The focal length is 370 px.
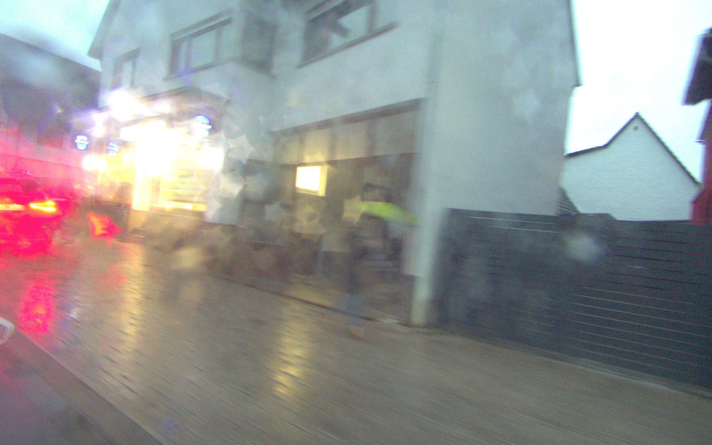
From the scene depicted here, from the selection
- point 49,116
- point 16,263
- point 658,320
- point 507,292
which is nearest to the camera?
point 658,320

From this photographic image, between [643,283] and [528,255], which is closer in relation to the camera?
[643,283]

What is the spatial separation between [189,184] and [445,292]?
7376mm

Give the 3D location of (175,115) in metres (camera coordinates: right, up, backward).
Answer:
(-4.99, 3.07, -10.04)

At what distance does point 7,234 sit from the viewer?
7.17m

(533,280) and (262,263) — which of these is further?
(262,263)

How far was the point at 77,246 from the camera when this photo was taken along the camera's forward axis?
30.3 feet

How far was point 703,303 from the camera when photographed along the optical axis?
4.13 meters

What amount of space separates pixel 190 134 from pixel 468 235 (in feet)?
26.0

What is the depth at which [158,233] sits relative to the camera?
10190 mm

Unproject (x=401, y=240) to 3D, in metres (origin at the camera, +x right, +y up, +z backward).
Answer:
(1.56, -0.26, -13.00)

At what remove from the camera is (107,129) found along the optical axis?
1279cm

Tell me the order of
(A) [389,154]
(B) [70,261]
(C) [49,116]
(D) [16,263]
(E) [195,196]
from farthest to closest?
(C) [49,116] → (E) [195,196] → (B) [70,261] → (D) [16,263] → (A) [389,154]

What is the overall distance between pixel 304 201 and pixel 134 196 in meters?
5.58

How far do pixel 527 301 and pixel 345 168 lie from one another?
714 centimetres

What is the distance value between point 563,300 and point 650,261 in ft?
3.47

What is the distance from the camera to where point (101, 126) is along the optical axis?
42.0ft

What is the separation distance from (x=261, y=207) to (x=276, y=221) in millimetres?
452

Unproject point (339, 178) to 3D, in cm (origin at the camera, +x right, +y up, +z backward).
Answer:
(-54, 156, -1102)

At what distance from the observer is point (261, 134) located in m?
9.24

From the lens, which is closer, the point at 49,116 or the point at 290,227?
the point at 290,227

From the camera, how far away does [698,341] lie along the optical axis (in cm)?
413

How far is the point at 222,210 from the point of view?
8.62 meters
